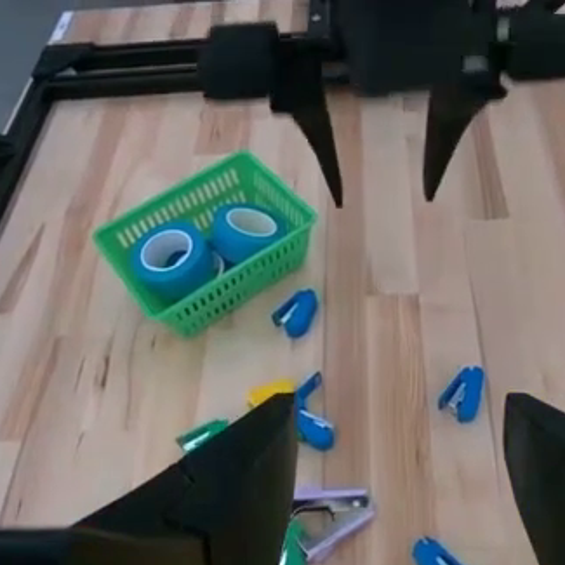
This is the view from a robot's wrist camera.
When the gripper slides sideways to push the blue stapler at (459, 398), which side of the gripper leads, left or right, from the camera's view?
A) right B) left
Answer:
A
The blue stapler would end up on which side, right or left, if the picture were turned through 360°?
A) left B) right
Answer:
B
